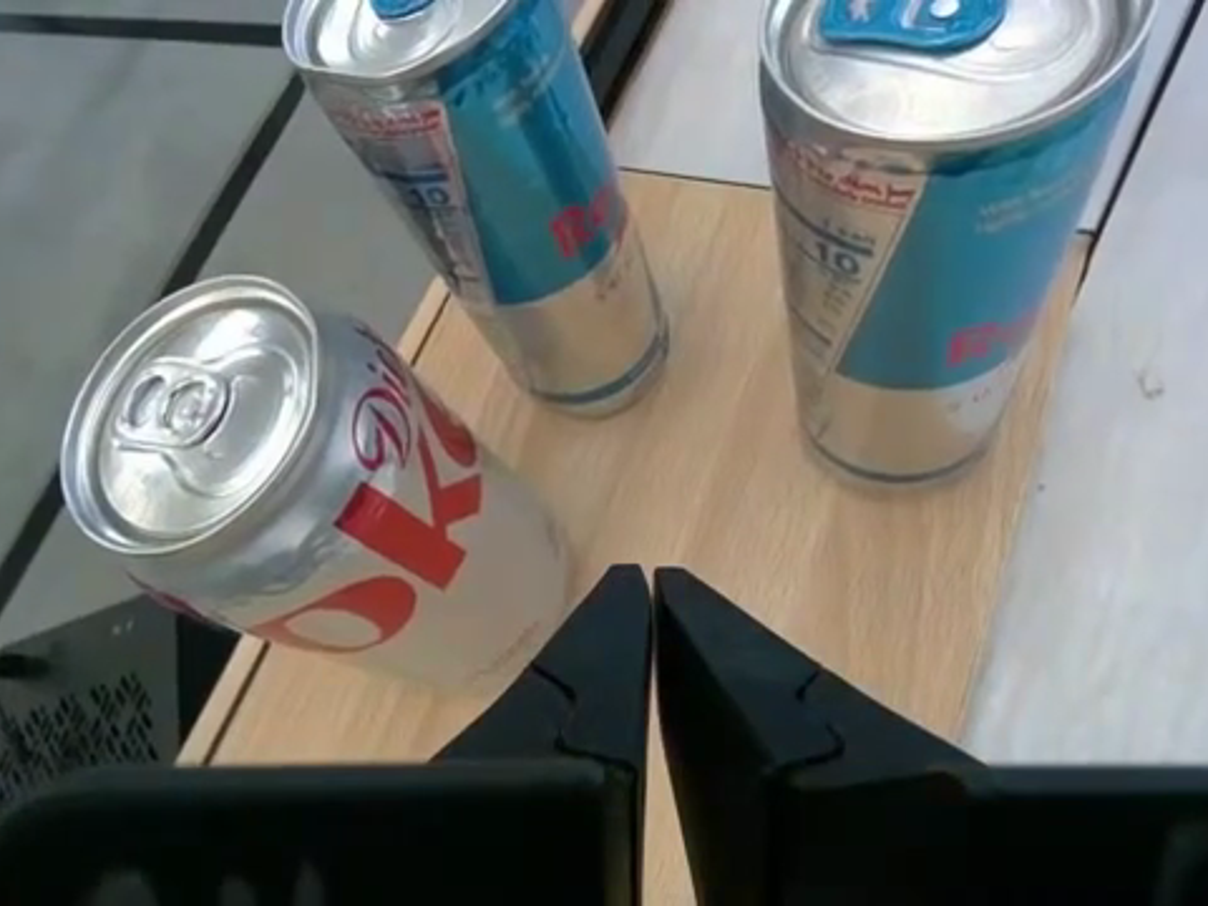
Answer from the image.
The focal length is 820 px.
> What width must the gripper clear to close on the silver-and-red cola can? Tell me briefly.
The width of the silver-and-red cola can is 5.6 centimetres.
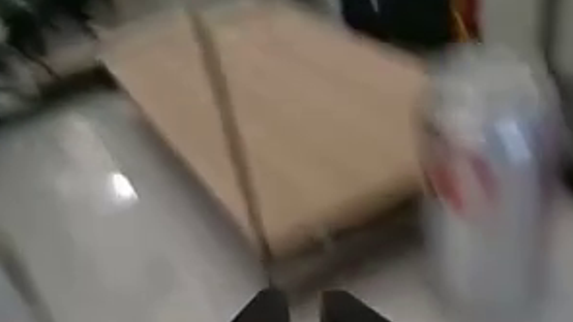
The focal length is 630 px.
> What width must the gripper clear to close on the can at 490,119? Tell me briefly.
The width of the can at 490,119 is 6.1 centimetres.
